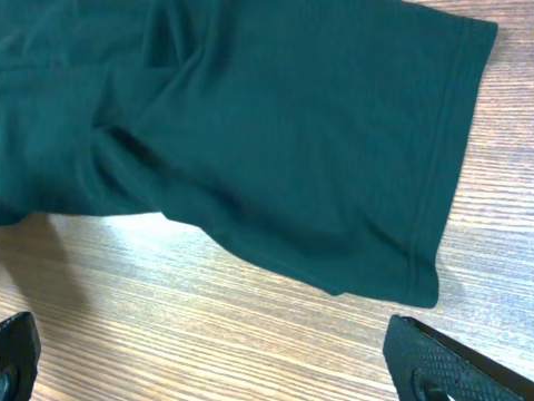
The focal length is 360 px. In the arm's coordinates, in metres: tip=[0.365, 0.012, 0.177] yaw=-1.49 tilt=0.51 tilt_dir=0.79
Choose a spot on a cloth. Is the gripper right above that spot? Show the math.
Cloth: pixel (259, 117)
Going straight down, the gripper lands at: (306, 236)
Error right in the image ≈ -0.036 m
Error up in the image ≈ 0.089 m
Image right, in the arm's axes = (cos(yaw), sin(yaw)) = (cos(-1.49), sin(-1.49)) = (0.081, -0.997)
Image up, in the arm's axes = (-sin(yaw), cos(yaw)) = (0.997, 0.081)
Move = error right × image right + error up × image up = -0.036 × (0.081, -0.997) + 0.089 × (0.997, 0.081) = (0.086, 0.043) m
Goal = tip + move = (0.365, 0.012) + (0.086, 0.043) = (0.451, 0.055) m
Distance to move = √(0.086² + 0.043²) = 0.096 m
Lined up (within 0.02 m)? 0.096 ≥ 0.02, so no
